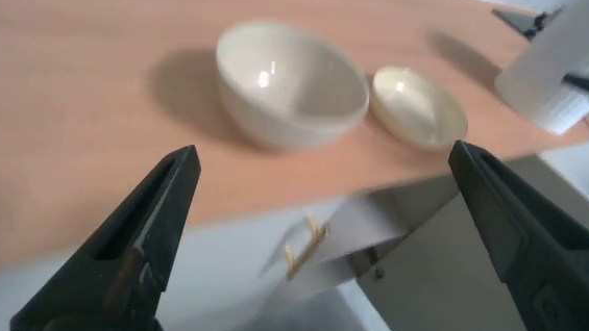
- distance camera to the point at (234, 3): 509mm
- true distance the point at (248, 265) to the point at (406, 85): 343mm
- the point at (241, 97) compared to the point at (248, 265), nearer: The point at (241, 97)
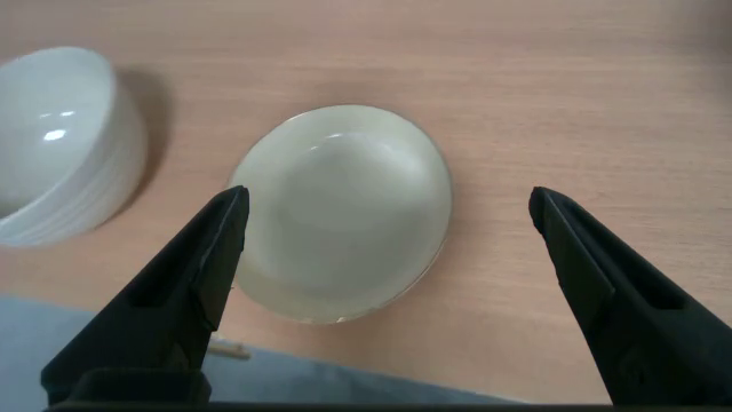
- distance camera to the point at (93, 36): 447mm
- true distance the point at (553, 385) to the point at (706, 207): 148mm
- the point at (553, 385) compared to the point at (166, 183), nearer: The point at (553, 385)
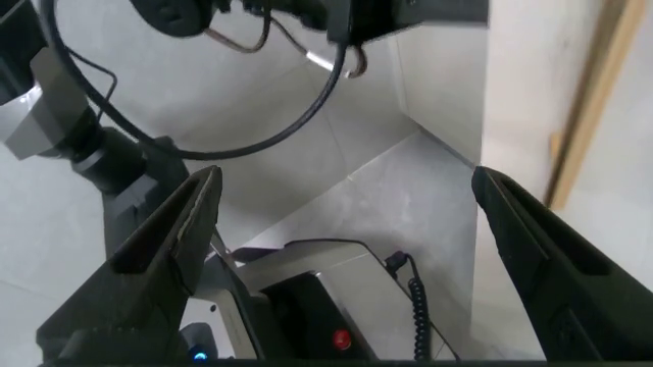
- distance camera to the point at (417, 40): 683mm
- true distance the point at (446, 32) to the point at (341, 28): 484mm
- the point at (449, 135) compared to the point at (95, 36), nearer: The point at (95, 36)
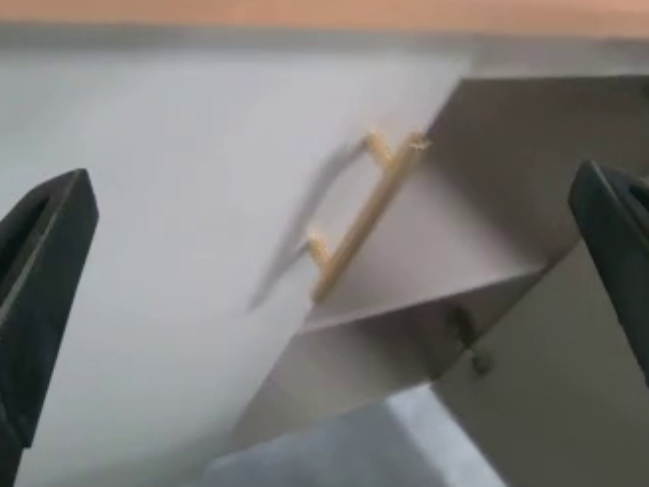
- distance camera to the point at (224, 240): 358mm
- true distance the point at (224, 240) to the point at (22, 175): 136mm
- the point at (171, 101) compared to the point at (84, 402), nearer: The point at (171, 101)
